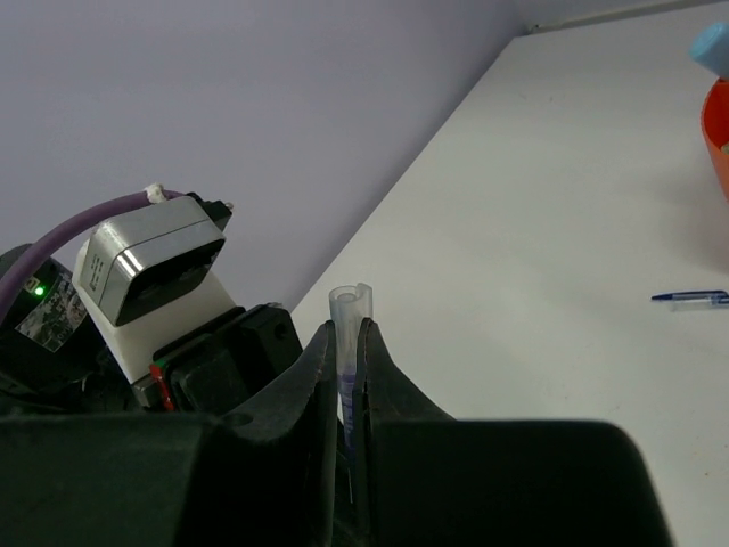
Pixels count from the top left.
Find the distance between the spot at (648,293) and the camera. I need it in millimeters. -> 356 mm
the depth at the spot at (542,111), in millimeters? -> 584 mm
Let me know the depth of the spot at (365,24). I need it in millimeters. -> 648 mm
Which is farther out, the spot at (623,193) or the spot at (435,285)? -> the spot at (435,285)
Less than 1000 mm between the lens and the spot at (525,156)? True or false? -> true
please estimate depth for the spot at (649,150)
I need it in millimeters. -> 434 mm
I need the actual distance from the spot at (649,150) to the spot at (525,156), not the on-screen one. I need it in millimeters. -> 146 mm
